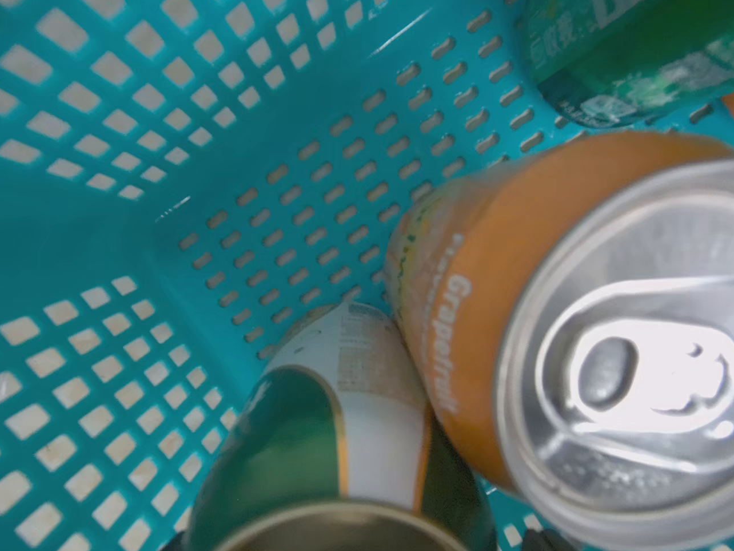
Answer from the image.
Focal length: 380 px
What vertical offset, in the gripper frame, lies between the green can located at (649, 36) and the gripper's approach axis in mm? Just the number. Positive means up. 104
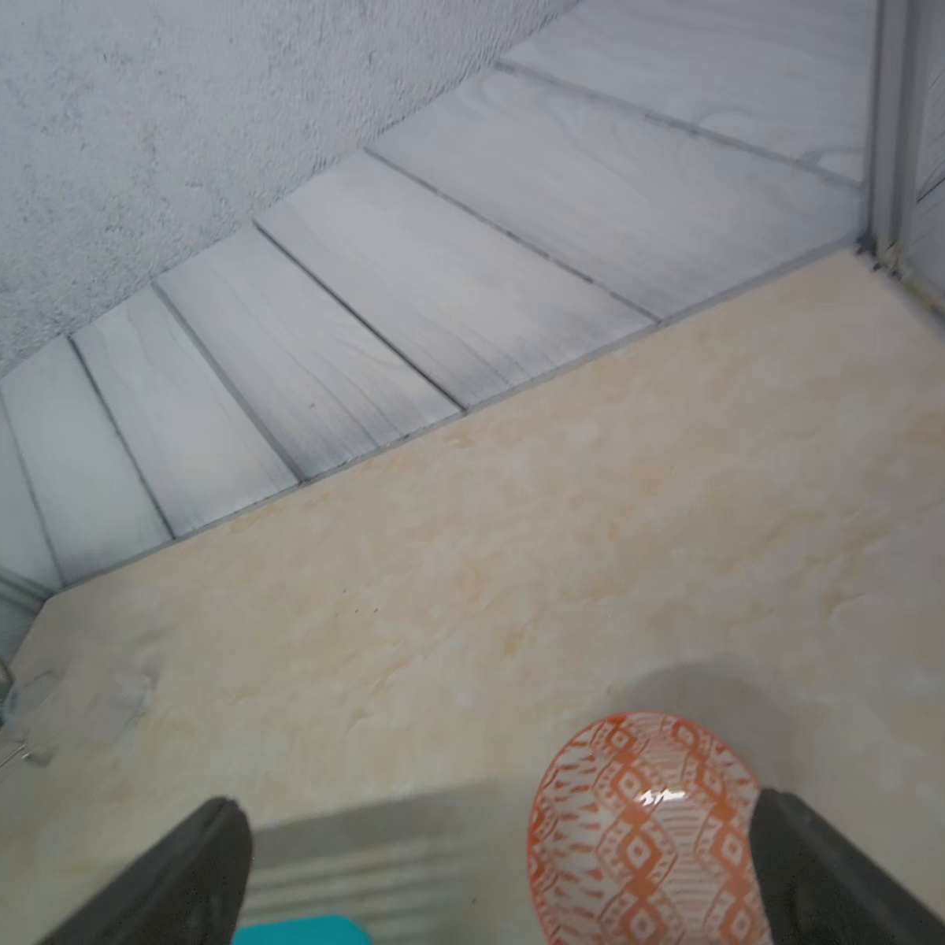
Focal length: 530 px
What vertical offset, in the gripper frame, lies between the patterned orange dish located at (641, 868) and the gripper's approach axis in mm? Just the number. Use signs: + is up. -188
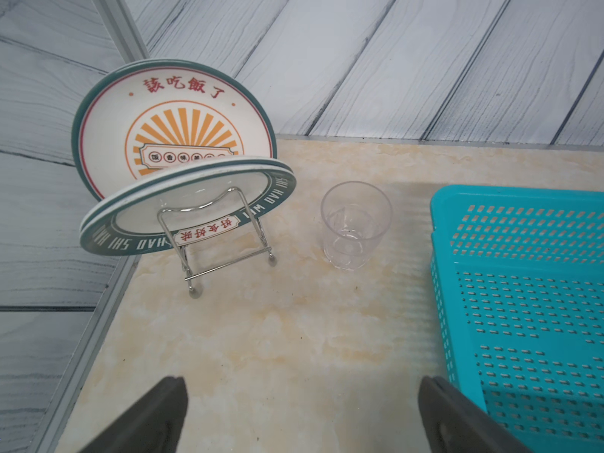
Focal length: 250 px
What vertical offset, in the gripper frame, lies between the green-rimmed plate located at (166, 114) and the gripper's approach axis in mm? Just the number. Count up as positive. 78
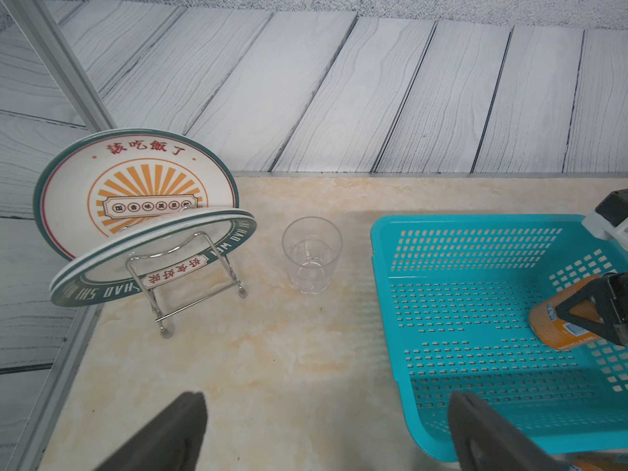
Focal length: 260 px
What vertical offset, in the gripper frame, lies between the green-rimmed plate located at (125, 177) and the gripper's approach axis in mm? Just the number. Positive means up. 23
